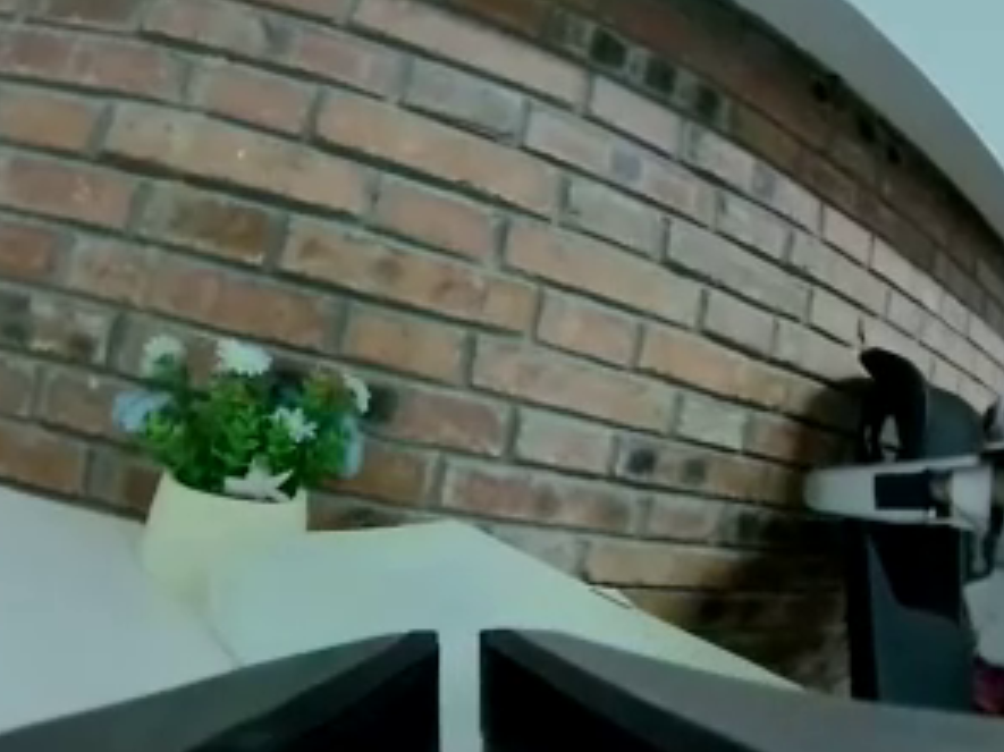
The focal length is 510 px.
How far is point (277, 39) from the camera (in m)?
0.397
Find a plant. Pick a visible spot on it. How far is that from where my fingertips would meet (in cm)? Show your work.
Where the fingertips would meet: at (486, 606), depth ≈ 11.0 cm
Plant: at (260, 433), depth ≈ 35.7 cm
Ahead = object depth − fingertip depth = 35.7 − 11.0 = 24.7 cm
Right of the fingertips ≈ -14.6 cm
Down from the fingertips ≈ -0.8 cm
Total distance = √(ahead² + right² + down²) = √(24.7² + (-14.6)² + (-0.8)²) = 28.7 cm
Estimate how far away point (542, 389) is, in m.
0.490
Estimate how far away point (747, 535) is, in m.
0.580
